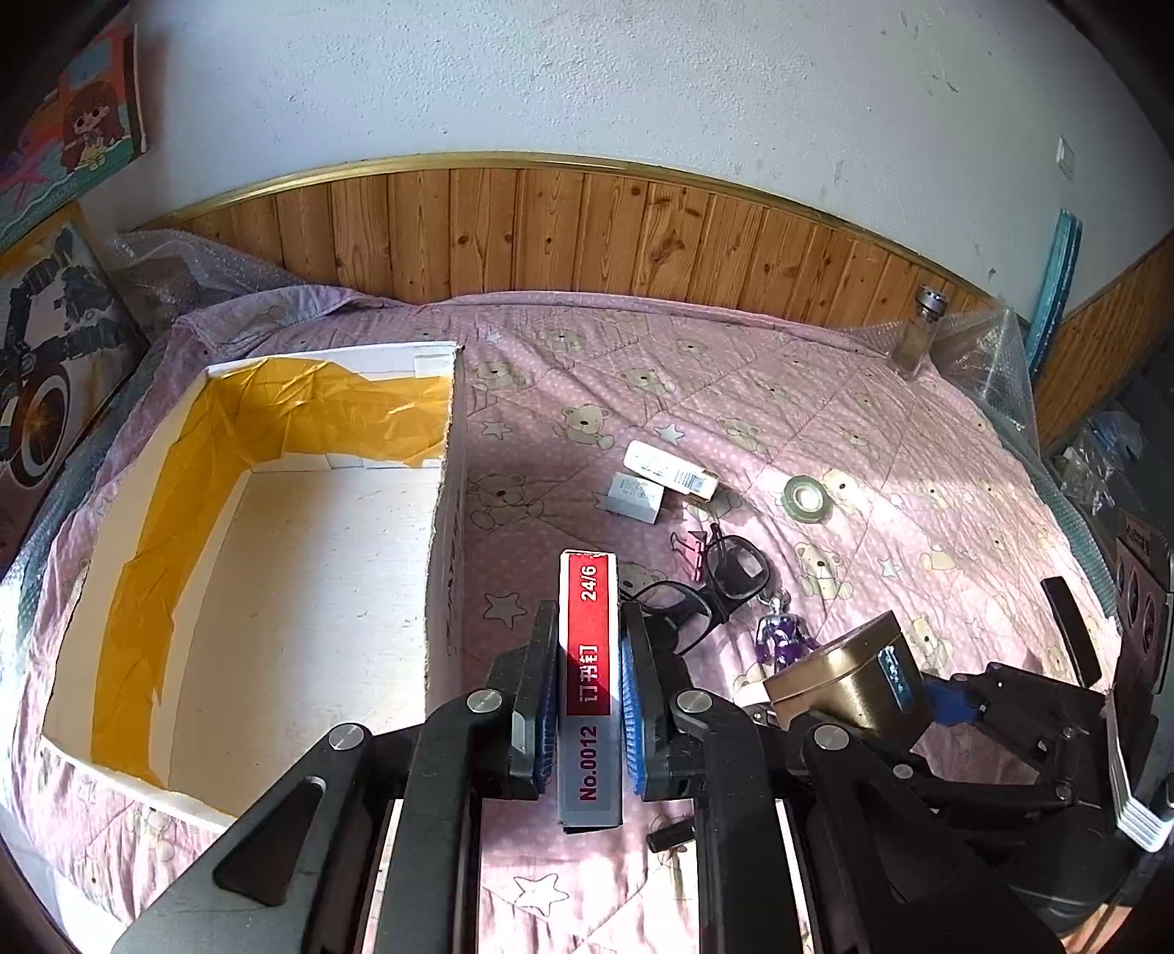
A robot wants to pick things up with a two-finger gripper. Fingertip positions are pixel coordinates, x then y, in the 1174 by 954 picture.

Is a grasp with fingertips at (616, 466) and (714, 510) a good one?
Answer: Yes

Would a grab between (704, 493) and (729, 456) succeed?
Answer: No

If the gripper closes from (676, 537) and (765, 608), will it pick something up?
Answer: Yes

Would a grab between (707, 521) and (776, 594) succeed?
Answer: No

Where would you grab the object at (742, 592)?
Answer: [[674, 542], [748, 616]]

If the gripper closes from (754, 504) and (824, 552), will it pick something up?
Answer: No

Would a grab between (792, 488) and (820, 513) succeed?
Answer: No

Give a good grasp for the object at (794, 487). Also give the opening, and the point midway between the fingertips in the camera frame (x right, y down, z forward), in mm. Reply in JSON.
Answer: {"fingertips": [[774, 471], [838, 531]], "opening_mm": 88, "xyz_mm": [211, 3, 399]}

